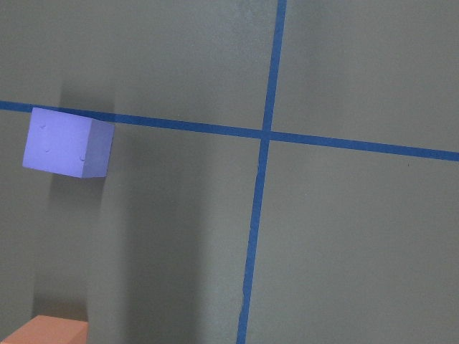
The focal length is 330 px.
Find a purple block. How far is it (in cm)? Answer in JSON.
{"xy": [69, 145], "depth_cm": 32.5}
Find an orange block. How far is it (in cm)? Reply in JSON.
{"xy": [44, 330], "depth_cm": 35.6}
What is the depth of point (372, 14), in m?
0.379
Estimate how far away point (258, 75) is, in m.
0.381
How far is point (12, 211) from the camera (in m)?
0.387
